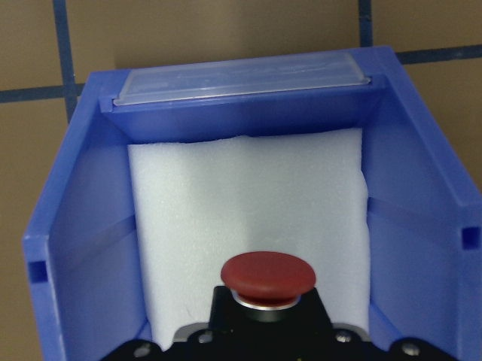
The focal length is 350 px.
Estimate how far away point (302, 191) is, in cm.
25.6
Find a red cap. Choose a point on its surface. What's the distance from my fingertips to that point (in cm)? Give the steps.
Where the fingertips would meet: at (270, 307), depth ≈ 16.0 cm
Red cap: at (265, 278), depth ≈ 13.9 cm
Forward = object depth - fingertip depth = 13.9 - 16.0 = -2.1 cm
Right of the fingertips ≈ -0.3 cm
Down from the fingertips ≈ -1.9 cm
Straight-line distance = √(forward² + right² + down²) = √((-2.1)² + (-0.3)² + (-1.9)²) = 2.8 cm
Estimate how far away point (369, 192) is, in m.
0.251
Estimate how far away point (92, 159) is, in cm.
20.2
